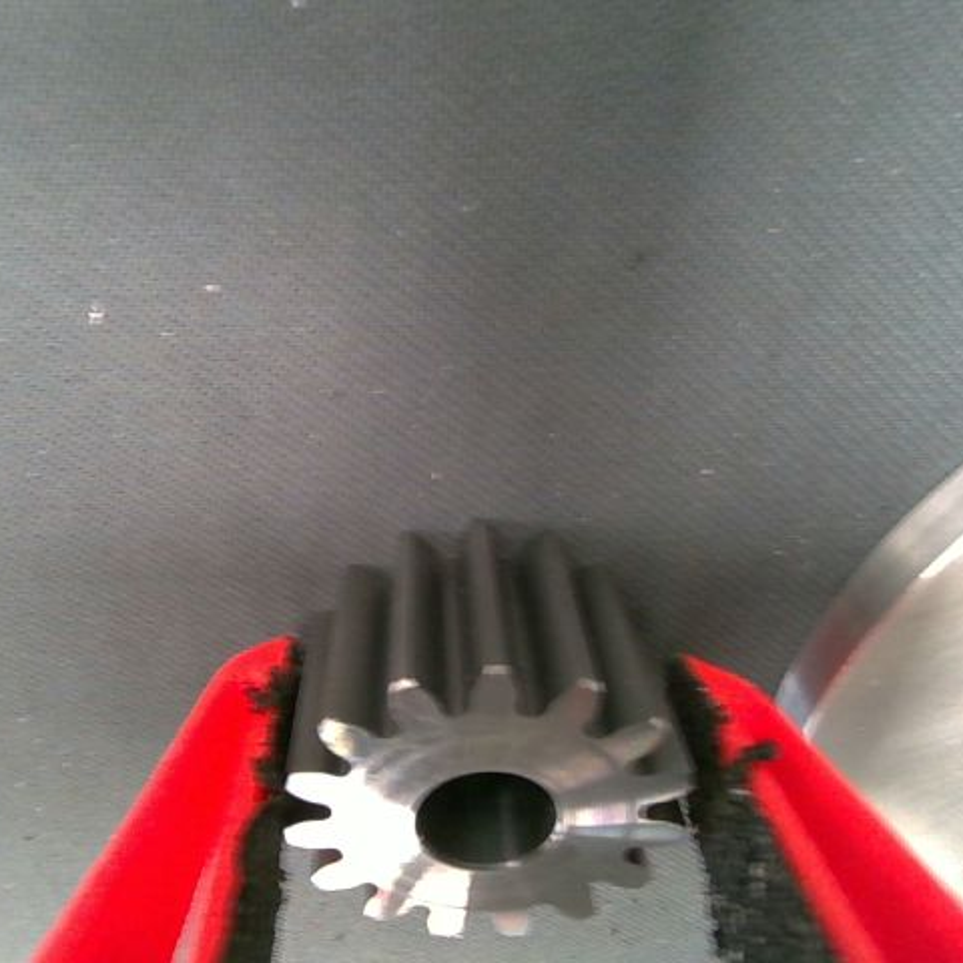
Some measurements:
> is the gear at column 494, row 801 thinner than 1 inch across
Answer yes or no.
No
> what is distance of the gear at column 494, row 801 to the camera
Its depth is about 8.3 centimeters.
